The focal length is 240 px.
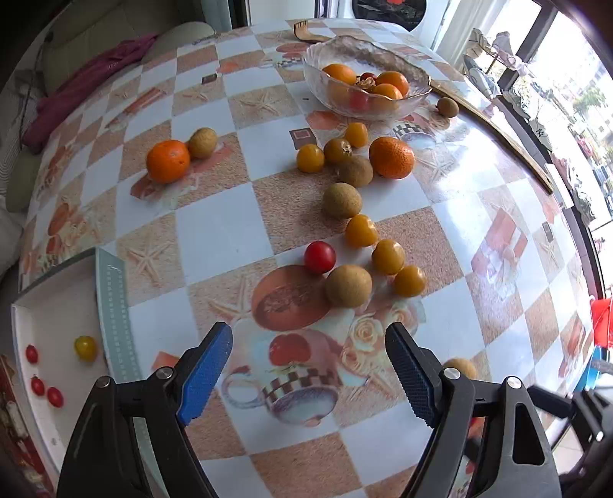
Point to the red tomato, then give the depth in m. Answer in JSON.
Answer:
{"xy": [320, 256], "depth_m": 0.143}

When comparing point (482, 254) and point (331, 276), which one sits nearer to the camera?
point (331, 276)

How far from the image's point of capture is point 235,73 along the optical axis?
8.59 inches

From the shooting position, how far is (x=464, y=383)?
6.1 cm

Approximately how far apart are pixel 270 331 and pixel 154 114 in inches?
10.96

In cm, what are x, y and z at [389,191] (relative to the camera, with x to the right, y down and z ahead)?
(6.5, -5.6, 17.6)

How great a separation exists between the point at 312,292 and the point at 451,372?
100 millimetres

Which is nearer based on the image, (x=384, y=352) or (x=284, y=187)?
(x=384, y=352)

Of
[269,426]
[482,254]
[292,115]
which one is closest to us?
[269,426]

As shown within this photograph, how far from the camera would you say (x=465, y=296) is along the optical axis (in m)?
0.155

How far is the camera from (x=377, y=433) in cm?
12.8

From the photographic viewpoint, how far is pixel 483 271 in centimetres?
16.1

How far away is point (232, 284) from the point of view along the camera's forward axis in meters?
0.152

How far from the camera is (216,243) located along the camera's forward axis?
159mm

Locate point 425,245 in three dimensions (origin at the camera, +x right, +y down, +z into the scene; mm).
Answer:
(89, -12, 165)

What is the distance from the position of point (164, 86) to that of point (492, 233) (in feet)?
1.428

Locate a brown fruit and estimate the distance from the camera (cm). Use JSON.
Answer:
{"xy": [348, 285], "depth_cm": 13.3}

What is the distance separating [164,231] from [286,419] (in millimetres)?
164

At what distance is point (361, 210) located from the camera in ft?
0.559
